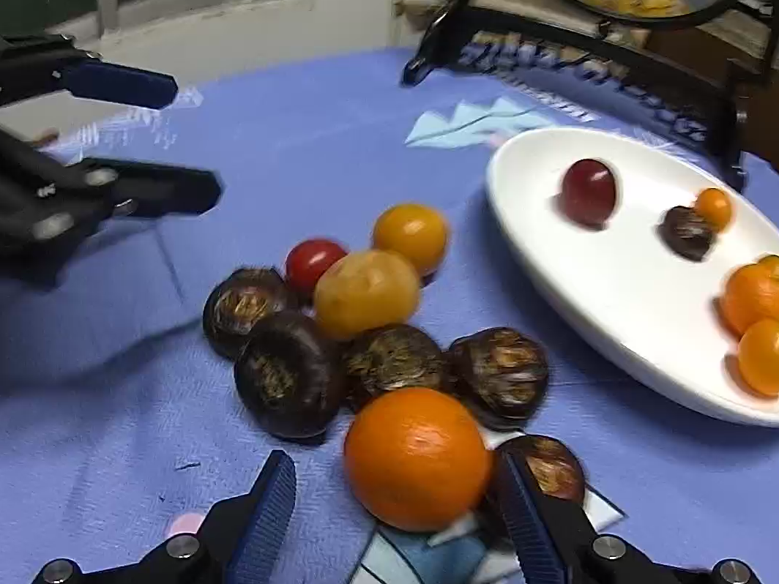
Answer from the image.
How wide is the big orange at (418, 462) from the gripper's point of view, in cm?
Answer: 4.1 centimeters.
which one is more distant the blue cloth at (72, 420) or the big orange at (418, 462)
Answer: The blue cloth.
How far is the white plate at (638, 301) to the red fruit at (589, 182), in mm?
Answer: 75 millimeters.
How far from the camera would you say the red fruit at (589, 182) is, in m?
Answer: 0.234 meters.
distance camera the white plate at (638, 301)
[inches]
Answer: 8.6 inches.
